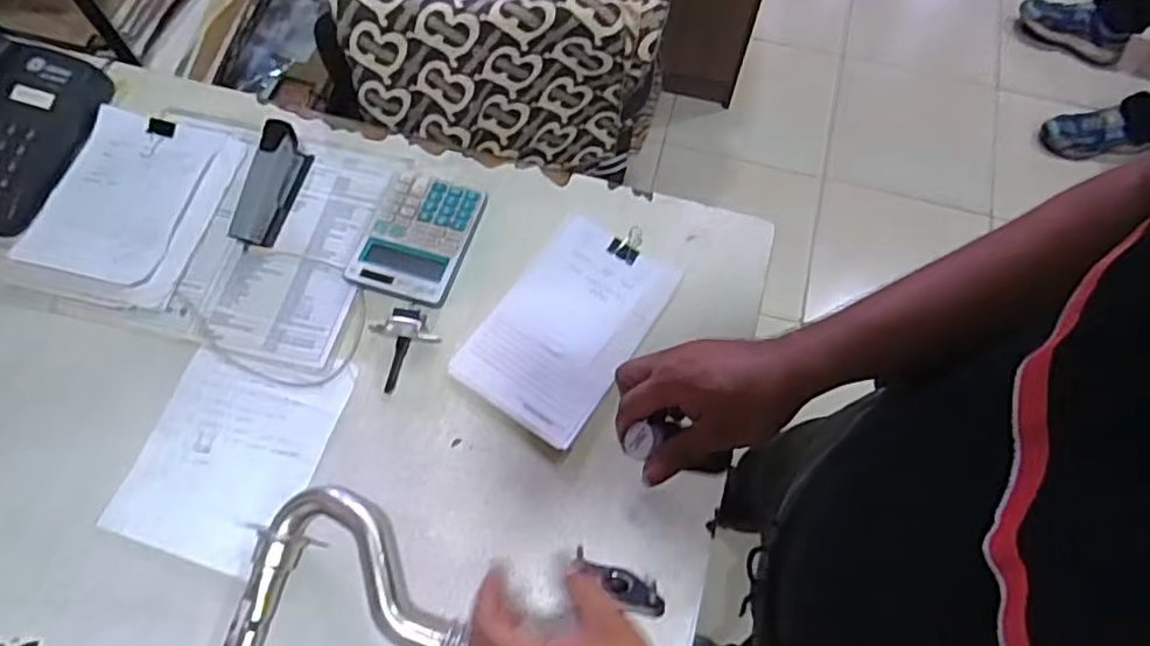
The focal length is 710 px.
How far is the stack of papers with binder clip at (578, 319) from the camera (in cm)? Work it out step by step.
Opposite edges: (622, 240), (503, 413)
Real size ≈ 21.1 cm
Size in the image = sqrt((622 - 503)^2 + (413 - 240)^2) = 210 px
Distance = focal length * real size / size in the image = 710 * 21.1 / 210 = 71.3 cm
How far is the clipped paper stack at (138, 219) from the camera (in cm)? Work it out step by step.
Opposite edges: (184, 121), (88, 302)
Real size ≈ 21.9 cm
Size in the image = sqrt((184 - 88)^2 + (302 - 121)^2) = 205 px
Distance = focal length * real size / size in the image = 710 * 21.9 / 205 = 75.8 cm
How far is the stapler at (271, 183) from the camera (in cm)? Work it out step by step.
Opposite edges: (290, 124), (247, 244)
Real size ≈ 13.3 cm
Size in the image = sqrt((290 - 247)^2 + (244 - 124)^2) = 127 px
Distance = focal length * real size / size in the image = 710 * 13.3 / 127 = 74.4 cm
